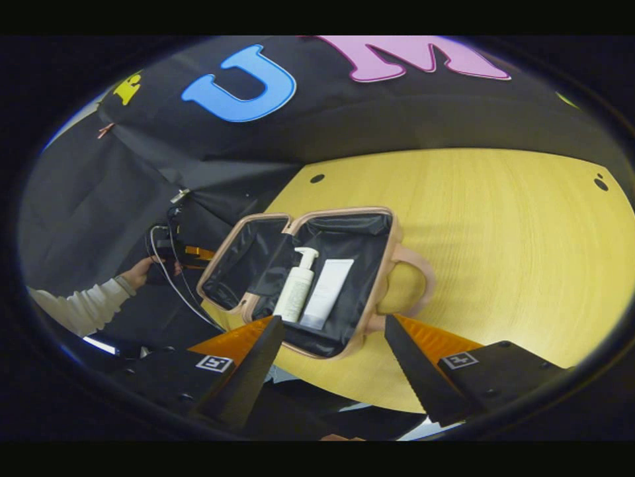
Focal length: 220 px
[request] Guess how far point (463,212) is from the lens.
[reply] about 12.6 in
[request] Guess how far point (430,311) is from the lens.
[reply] about 10.2 in
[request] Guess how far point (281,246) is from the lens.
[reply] about 16.4 in
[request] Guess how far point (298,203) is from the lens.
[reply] about 24.6 in
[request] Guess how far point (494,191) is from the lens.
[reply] about 11.5 in
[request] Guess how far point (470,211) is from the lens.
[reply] about 12.2 in
